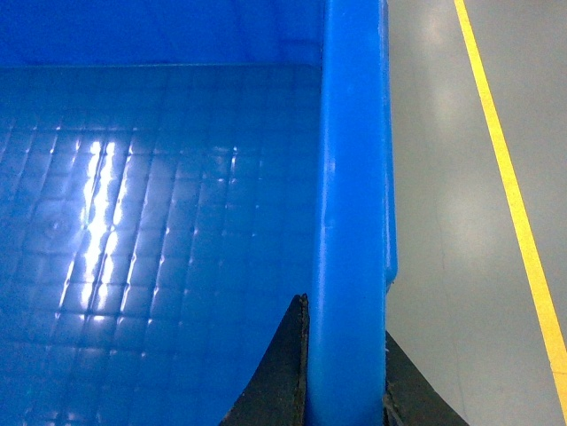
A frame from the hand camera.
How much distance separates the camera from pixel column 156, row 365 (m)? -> 0.228
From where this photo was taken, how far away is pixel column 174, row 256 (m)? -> 0.251
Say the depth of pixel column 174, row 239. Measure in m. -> 0.255
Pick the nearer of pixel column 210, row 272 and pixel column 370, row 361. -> pixel column 370, row 361
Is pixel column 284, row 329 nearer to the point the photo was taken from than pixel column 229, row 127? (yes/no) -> yes
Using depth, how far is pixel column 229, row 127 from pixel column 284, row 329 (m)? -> 0.227
